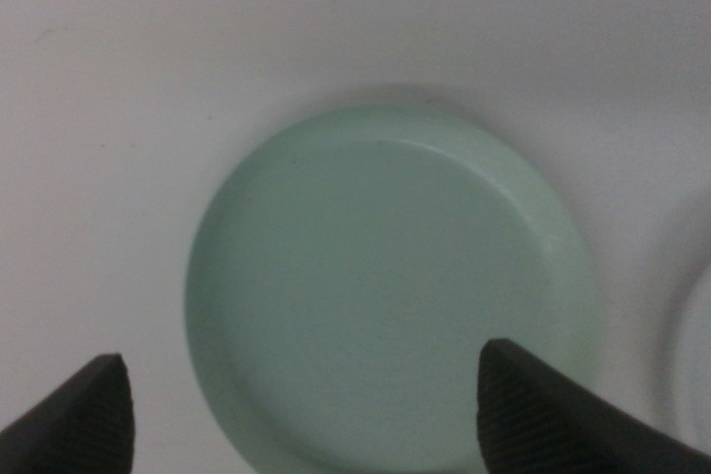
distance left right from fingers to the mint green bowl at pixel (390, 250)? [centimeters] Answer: 4.1 right
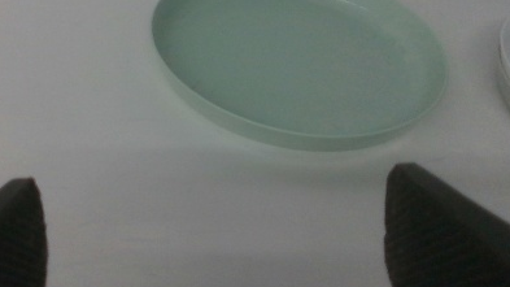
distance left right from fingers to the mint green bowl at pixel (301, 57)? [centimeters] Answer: 6.0 right
